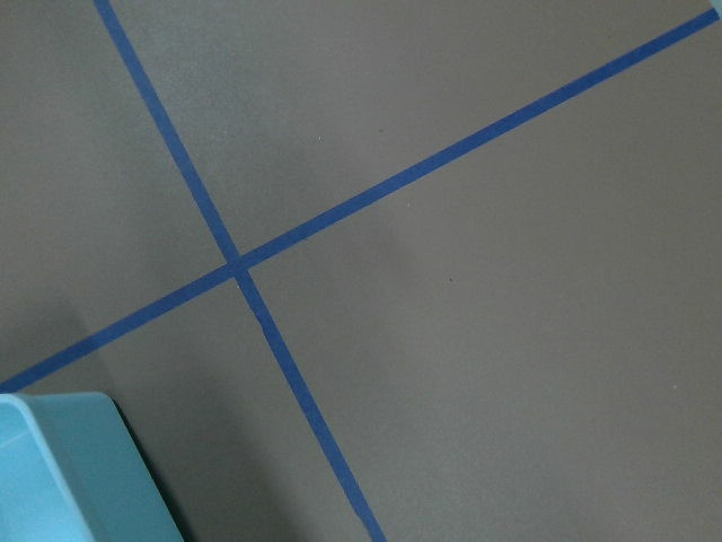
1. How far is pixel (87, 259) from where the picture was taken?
Approximately 14.0 inches
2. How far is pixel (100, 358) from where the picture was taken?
Approximately 13.8 inches
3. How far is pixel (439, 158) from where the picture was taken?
Approximately 14.6 inches
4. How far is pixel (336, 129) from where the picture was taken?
Approximately 14.6 inches
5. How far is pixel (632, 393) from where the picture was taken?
Approximately 14.2 inches
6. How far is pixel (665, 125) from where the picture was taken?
Approximately 14.9 inches
